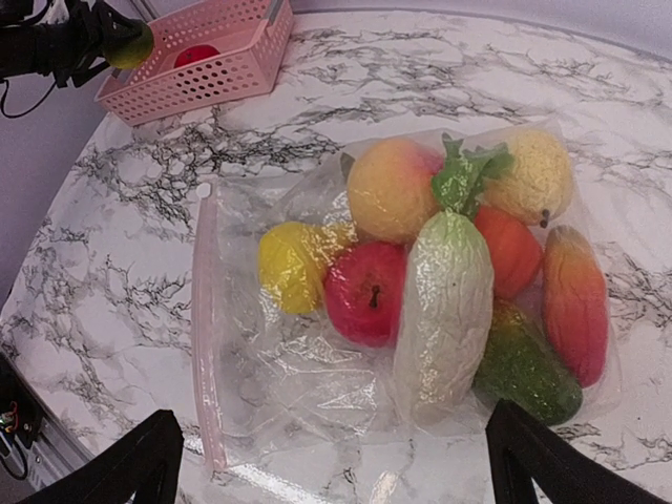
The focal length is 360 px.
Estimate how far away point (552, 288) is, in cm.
20.3
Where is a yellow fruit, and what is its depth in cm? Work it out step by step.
Location: (297, 252)
Edges: (305, 312), (307, 225)
Span in pixels = sqrt((307 - 305)^2 + (312 - 225)^2) = 87 px
Real span: about 6.6 cm
Depth = focal length * real span / span in pixels = 360 * 6.6 / 87 = 27.3 cm
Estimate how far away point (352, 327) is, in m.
0.236
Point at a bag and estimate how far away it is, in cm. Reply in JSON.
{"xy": [385, 291], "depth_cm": 23.2}
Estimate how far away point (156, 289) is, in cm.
36.6
